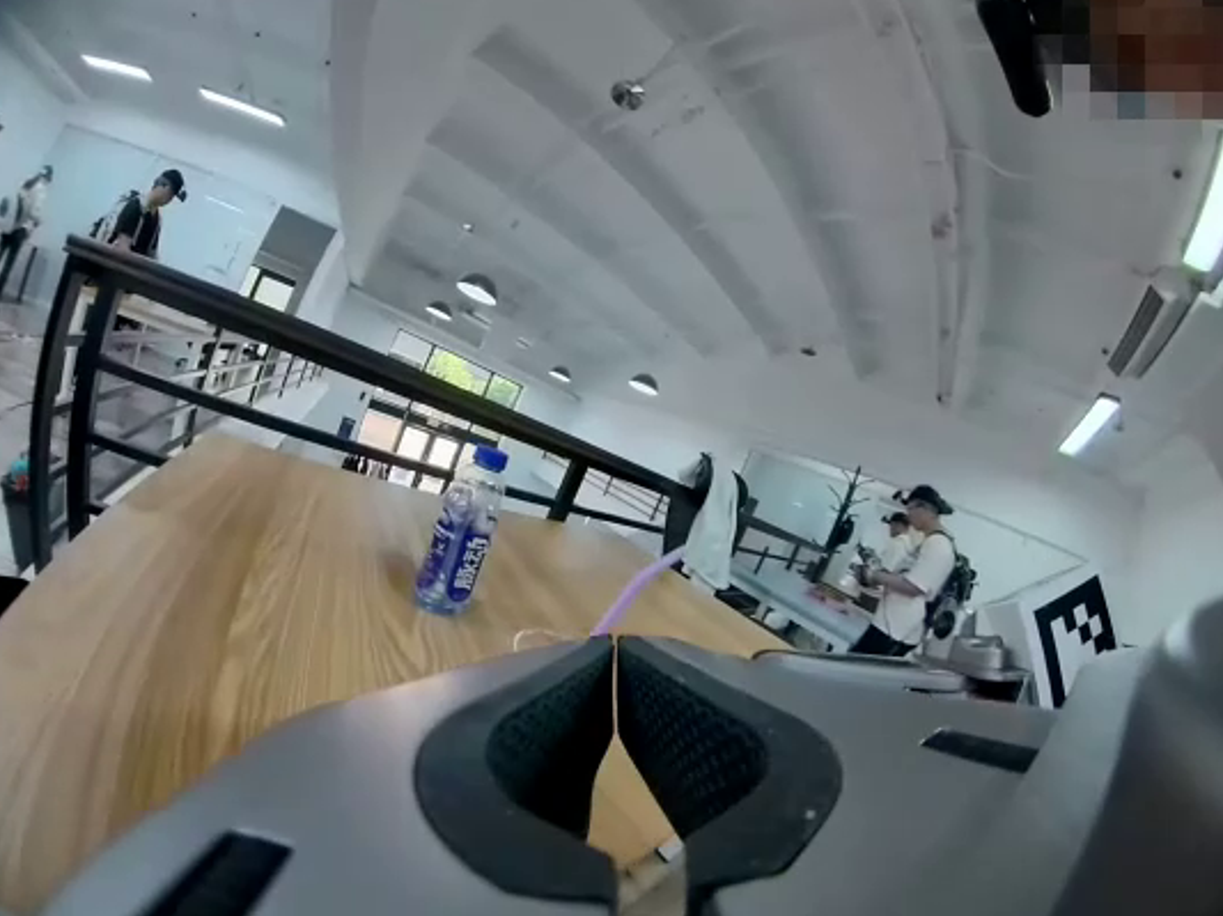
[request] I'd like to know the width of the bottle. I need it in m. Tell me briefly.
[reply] Around 0.069 m, I'd say.
